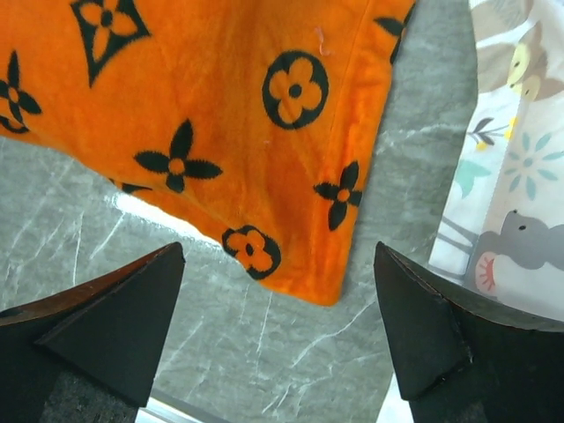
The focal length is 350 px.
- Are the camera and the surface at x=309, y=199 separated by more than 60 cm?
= no
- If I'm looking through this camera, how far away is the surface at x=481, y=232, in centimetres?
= 23.8
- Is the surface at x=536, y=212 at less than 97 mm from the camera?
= no
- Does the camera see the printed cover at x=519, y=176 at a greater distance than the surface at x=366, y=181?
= no
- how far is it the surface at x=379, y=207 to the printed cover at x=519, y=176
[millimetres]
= 103
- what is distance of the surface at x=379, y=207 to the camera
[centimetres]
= 29.1
